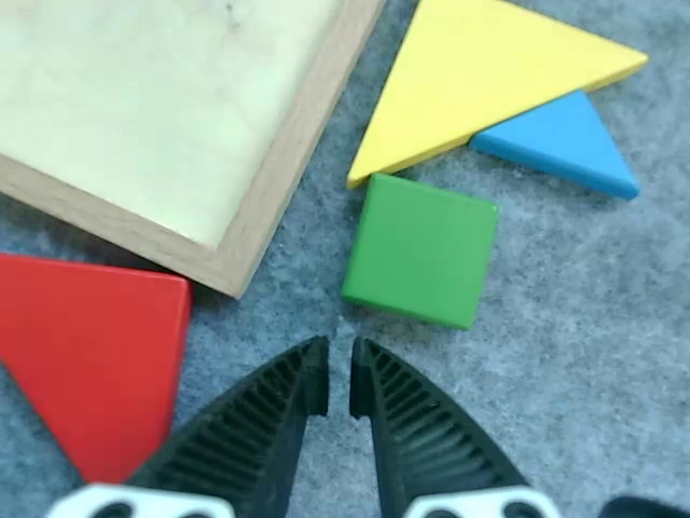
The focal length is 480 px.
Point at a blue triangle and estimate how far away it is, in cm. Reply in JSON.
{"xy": [561, 141], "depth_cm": 13.3}
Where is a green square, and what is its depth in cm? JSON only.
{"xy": [421, 251], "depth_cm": 12.5}
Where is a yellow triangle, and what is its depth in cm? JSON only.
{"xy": [485, 70], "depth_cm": 13.5}
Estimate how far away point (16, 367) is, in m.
0.120
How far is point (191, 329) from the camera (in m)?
0.129
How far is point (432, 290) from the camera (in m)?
0.124
